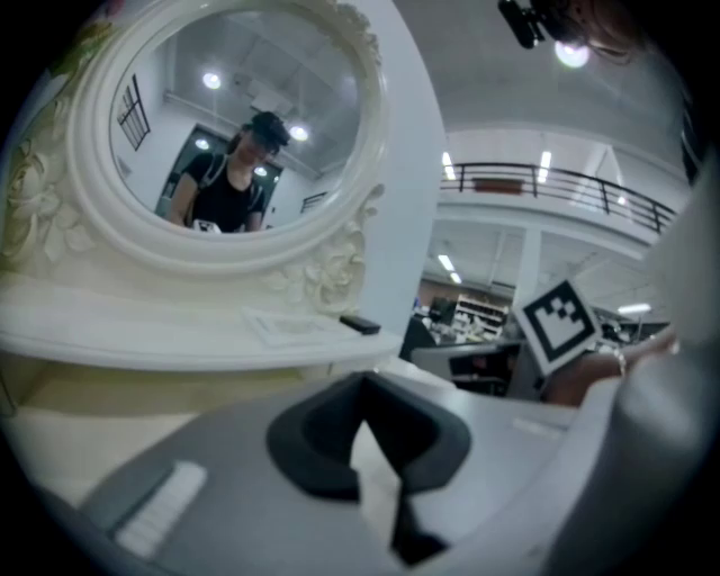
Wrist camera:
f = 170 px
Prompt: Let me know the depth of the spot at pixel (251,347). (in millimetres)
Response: Approximately 142 mm.

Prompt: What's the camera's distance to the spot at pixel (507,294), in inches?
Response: That's 141.8 in.

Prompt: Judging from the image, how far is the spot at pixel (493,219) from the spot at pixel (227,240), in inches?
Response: Close to 115.2 in.

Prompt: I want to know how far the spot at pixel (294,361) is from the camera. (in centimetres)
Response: Around 15.5 cm.

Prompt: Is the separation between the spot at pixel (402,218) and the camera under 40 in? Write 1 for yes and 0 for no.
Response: 1

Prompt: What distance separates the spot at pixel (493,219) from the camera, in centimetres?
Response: 201.0 cm.

